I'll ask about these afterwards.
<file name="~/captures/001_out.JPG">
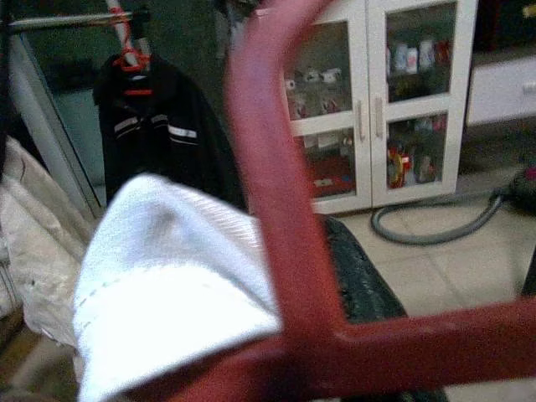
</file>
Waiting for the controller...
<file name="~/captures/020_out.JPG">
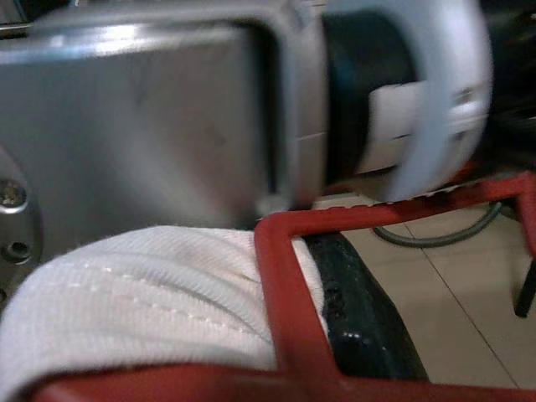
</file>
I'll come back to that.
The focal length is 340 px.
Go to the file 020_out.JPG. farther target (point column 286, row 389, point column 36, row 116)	Point column 36, row 116
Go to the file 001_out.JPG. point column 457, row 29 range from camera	115.9 cm
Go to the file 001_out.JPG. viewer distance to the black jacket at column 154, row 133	77.1 cm
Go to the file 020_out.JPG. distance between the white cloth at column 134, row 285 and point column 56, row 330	1.4 cm
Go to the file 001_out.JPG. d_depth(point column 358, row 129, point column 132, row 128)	55.2 cm
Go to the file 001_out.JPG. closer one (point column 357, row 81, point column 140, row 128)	Point column 140, row 128
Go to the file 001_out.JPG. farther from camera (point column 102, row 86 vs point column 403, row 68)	Point column 403, row 68
